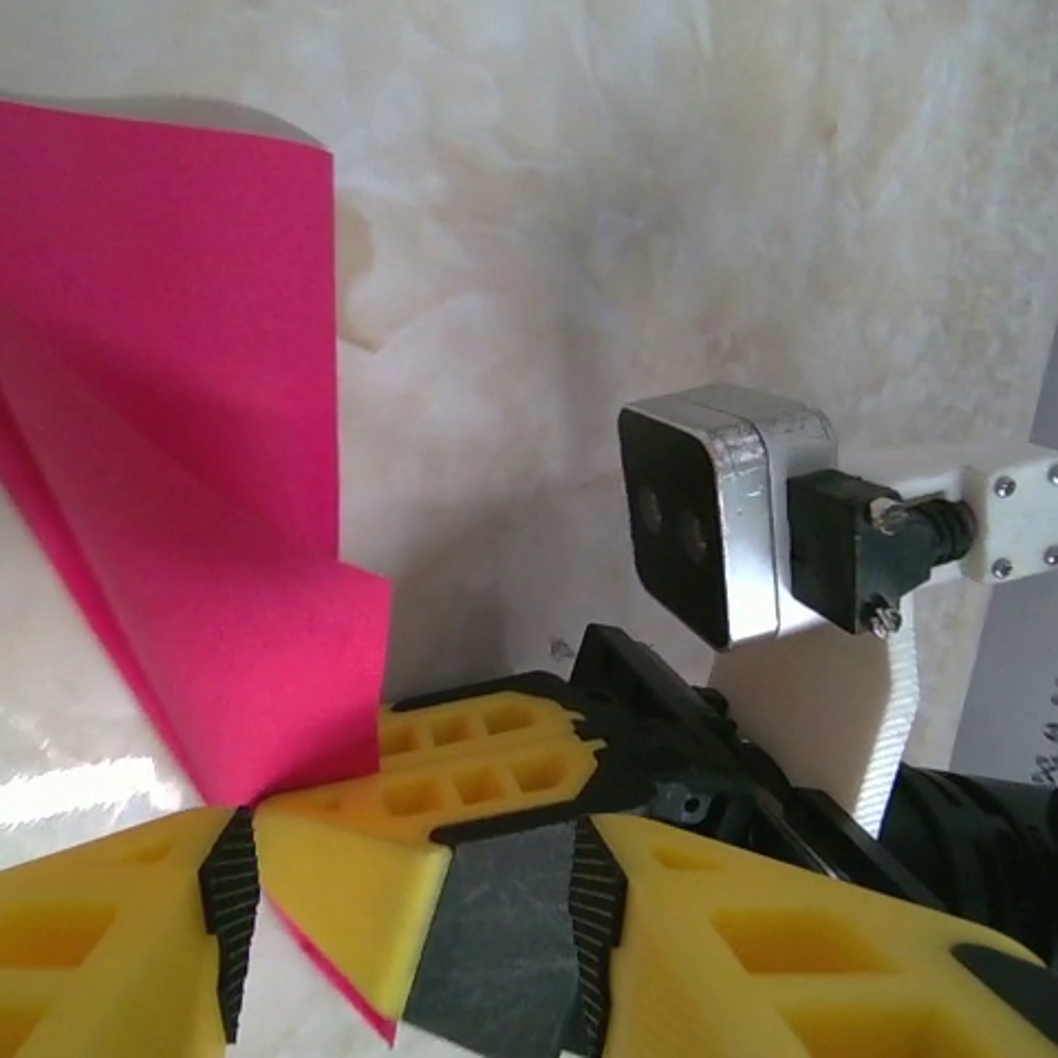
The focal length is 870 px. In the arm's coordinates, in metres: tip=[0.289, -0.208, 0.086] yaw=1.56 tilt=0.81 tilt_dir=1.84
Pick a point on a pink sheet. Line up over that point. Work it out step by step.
Pink sheet: at (111, 285)
Where the gripper would land: (106, 666)
Gap right in the image: about 0.005 m
Gap up in the image: about 0.061 m
Image right, in the arm's axes = (cos(yaw), sin(yaw)) = (cos(1.56), sin(1.56)) = (0.011, 1.000)
Image up, in the arm's axes = (-sin(yaw), cos(yaw)) = (-1.000, 0.011)
Move = gap right * image right + gap up * image up = 0.005 * (0.011, 1.000) + 0.061 * (-1.000, 0.011) = (-0.061, 0.006) m
New position = tip + move = (0.289, -0.208) + (-0.061, 0.006) = (0.228, -0.202) m
Length of the move = sqrt((-0.061)^2 + 0.006^2) = 0.061 m
Already lined up (within 0.02 m)? 0.061 >= 0.02, so no
